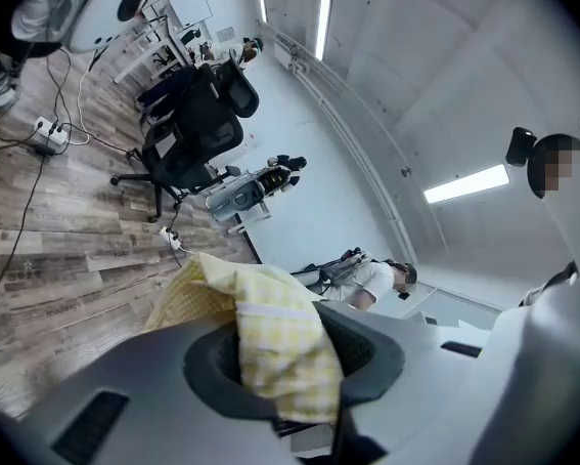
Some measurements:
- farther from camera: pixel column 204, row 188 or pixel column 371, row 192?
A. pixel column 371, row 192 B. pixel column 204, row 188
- A
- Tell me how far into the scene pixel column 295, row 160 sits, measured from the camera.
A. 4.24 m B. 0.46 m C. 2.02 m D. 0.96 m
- C
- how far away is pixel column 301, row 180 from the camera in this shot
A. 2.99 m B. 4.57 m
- A
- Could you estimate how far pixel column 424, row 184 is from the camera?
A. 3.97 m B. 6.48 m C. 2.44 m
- C
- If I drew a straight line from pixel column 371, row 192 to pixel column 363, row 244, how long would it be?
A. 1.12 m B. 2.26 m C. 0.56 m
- A
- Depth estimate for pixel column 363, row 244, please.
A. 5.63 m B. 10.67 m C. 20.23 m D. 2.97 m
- D
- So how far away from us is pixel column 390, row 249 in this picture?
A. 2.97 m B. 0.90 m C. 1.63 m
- A
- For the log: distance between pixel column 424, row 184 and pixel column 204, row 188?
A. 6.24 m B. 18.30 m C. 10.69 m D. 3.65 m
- D
